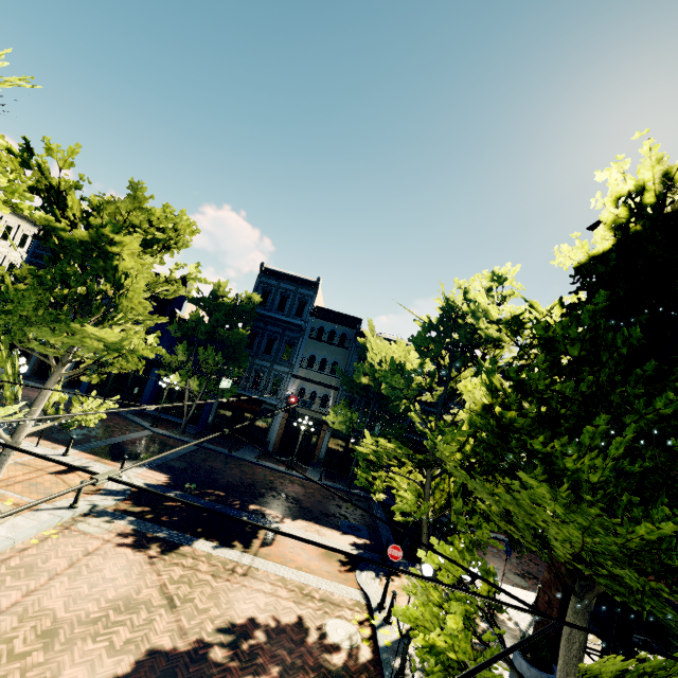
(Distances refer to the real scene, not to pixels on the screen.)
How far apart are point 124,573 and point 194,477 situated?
8191mm

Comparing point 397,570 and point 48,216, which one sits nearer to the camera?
point 397,570

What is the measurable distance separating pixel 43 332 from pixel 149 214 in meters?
3.83

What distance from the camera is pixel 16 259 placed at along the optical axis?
31312 millimetres

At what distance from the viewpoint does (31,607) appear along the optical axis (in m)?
7.18

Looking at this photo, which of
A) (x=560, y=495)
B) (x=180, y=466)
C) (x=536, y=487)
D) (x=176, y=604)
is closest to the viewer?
(x=560, y=495)

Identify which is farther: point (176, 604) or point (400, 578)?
point (400, 578)

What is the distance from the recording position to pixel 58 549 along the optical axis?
30.0 feet

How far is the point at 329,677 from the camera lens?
25.1 feet

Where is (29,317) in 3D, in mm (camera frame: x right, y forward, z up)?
(-7241, 7922, 507)

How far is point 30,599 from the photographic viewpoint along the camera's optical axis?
7.37m

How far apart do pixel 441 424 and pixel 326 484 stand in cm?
1544

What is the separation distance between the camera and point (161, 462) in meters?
17.6

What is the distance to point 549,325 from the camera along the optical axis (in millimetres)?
6535

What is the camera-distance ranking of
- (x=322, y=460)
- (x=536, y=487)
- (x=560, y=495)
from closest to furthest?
1. (x=560, y=495)
2. (x=536, y=487)
3. (x=322, y=460)

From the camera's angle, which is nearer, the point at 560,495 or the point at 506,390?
the point at 560,495

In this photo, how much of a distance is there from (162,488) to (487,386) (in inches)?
572

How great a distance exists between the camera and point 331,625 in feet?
30.6

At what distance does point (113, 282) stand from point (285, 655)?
32.7 feet

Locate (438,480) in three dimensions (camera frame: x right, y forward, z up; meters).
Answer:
(3.46, 11.85, -4.94)

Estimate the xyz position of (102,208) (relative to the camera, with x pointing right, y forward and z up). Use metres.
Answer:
(-7.09, 10.15, 3.92)

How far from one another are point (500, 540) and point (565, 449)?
22.8 metres

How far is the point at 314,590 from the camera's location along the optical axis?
10.7 m
